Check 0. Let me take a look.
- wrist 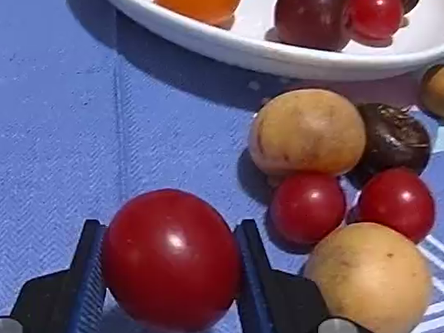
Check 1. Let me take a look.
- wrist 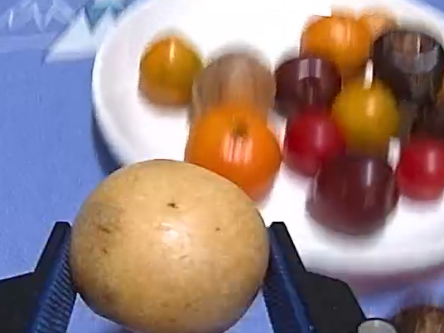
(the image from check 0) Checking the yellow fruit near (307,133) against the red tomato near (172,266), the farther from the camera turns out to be the yellow fruit.
